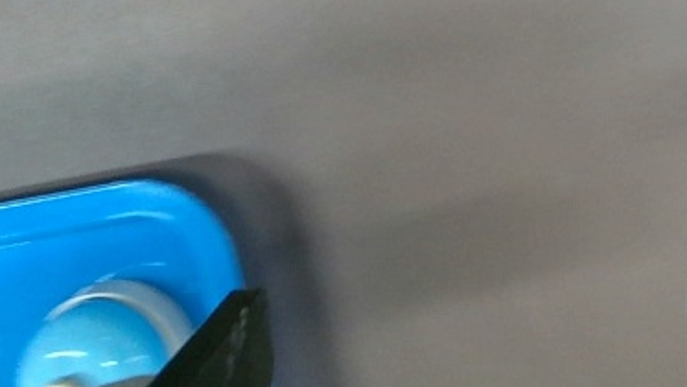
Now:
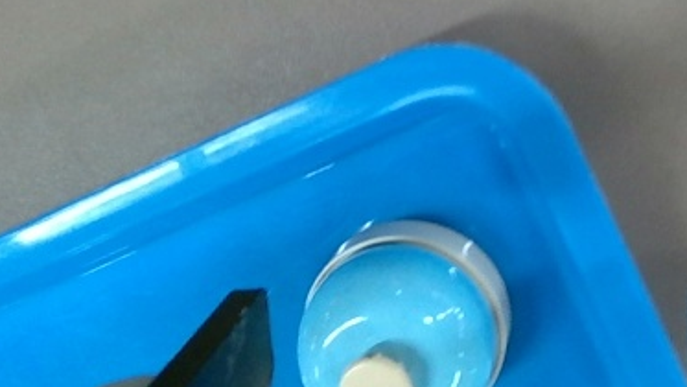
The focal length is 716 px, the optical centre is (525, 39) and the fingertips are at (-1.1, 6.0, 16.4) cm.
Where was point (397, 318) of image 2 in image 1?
[92, 357]
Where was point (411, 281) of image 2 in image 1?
[112, 332]
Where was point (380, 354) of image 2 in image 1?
[72, 380]
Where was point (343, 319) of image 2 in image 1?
[55, 348]
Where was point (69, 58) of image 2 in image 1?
out of view
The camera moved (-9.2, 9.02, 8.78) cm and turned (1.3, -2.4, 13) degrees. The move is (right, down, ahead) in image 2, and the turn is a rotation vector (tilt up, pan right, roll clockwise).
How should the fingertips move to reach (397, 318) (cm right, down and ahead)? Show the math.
Same point in image 1: (92, 357)
Lens distortion: small
Without the rotation = (92, 357) rotated by (-1.3, 2.4, -13) degrees = (210, 455)
Parallax in x = 210 - 397 = -187 px
Pixels from centre = 210 - 525 = -315 px
Depth = (focal length · move right - pixels from centre · move ahead) / parallax = (716 · (-9.2) - (-315) · 8.78) / (-187) = (-6587.2 - (-2765.7)) / (-187) = -3821.5 / (-187) = 20.4 cm
Right of the camera = (x - centre x) · depth / focal length = (397 - 525) · 20.4 / 716 = -3.6 cm
Down from the camera = (y - centre y) · depth / focal length = (318 - 39) · 20.4 / 716 = 7.9 cm
Offset = (right, down, depth) - fingertips = (-3.6, 7.9, 20.4) - (-1.1, 6.0, 16.4) = (-2.5, 1.9, 4.0) cm
Between the fingers? no
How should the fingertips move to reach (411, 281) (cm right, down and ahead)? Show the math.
Same point in image 1: (112, 332)
Lens distortion: small
Without the rotation = (112, 332) rotated by (-1.3, 2.4, -13) degrees = (223, 426)
Parallax in x = 223 - 411 = -188 px
Pixels from centre = 223 - 525 = -302 px
Depth = (focal length · move right - pixels from centre · move ahead) / parallax = (716 · (-9.2) - (-302) · 8.78) / (-188) = (-6587.2 - (-2651.56)) / (-188) = -3935.64 / (-188) = 20.9 cm
Right of the camera = (x - centre x) · depth / focal length = (411 - 525) · 20.9 / 716 = -3.3 cm
Down from the camera = (y - centre y) · depth / focal length = (281 - 39) · 20.9 / 716 = 7.1 cm
Offset = (right, down, depth) - fingertips = (-3.3, 7.1, 20.9) - (-1.1, 6.0, 16.4) = (-2.2, 1.1, 4.5) cm
Between the fingers? no
